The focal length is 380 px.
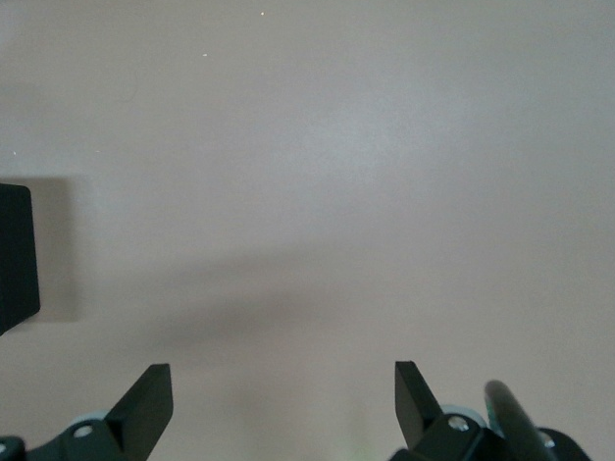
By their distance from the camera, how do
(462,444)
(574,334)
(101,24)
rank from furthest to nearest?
(574,334) → (101,24) → (462,444)

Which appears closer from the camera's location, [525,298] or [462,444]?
[462,444]

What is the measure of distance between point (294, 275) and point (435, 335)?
0.876ft

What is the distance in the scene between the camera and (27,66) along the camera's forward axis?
2.049 feet

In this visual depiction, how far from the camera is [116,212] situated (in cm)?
64.8

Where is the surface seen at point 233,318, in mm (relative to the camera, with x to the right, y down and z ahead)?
(-129, 153, 664)

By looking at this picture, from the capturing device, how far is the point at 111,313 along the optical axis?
668mm

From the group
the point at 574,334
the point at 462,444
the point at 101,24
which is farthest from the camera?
the point at 574,334

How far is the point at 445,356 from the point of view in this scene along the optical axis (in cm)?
66.3

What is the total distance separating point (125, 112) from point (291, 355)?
503mm

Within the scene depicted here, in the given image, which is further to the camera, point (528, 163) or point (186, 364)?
point (186, 364)

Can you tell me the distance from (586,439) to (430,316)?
366mm

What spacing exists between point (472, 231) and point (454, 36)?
319 mm

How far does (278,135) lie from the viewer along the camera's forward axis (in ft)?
2.062

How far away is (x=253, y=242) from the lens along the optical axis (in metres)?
0.649

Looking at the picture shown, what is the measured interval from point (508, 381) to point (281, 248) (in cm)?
46.6

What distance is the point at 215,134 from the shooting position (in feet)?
2.068

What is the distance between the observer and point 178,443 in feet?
2.266

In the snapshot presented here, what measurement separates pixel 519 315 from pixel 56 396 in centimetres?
84.0

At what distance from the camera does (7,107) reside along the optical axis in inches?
24.90

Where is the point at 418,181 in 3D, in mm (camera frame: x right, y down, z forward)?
(185, -81, 632)

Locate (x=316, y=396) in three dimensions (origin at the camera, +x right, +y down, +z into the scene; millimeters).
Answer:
(16, 297, 676)

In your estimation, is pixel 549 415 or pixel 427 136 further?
pixel 549 415
